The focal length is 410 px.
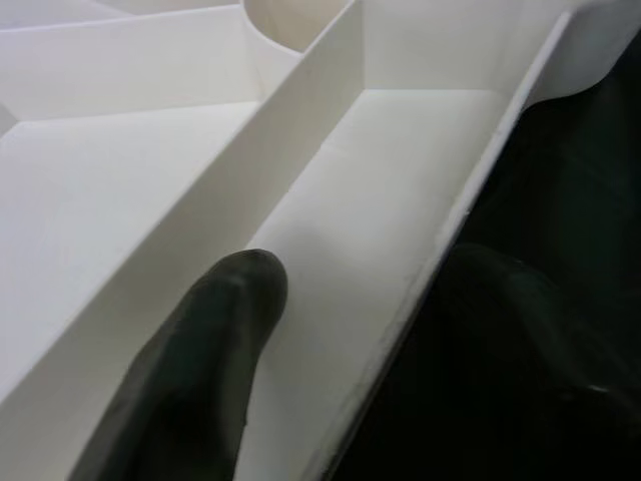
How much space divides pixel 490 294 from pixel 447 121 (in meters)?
0.094

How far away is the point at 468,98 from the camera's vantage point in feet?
0.499

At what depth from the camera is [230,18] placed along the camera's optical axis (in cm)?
15.2

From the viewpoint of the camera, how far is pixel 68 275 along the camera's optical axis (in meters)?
0.142

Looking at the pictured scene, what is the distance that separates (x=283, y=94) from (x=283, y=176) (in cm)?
2.7

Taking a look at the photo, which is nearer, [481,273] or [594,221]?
[481,273]

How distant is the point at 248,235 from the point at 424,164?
2.54 inches

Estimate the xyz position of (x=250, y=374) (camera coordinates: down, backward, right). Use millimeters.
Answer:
(22, -67, -12)

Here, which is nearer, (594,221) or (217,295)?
(217,295)

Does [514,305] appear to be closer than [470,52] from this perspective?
Yes

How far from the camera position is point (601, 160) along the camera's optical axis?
0.126m

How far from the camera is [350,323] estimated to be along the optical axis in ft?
0.348

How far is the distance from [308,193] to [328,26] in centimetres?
6.1

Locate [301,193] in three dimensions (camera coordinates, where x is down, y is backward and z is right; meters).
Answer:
(-0.015, -0.140, -0.007)

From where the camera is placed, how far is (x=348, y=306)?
11.1 cm

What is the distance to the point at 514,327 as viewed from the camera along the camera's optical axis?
67mm

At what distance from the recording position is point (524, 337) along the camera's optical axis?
66 mm

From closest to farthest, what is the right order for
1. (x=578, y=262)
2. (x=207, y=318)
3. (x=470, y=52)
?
(x=207, y=318) → (x=578, y=262) → (x=470, y=52)

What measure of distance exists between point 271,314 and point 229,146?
0.161 ft

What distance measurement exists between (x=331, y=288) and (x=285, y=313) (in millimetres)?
16

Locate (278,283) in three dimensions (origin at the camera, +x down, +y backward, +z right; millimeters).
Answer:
(10, -96, -10)

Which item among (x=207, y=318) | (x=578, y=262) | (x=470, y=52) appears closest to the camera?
(x=207, y=318)

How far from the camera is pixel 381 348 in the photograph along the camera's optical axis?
0.074m
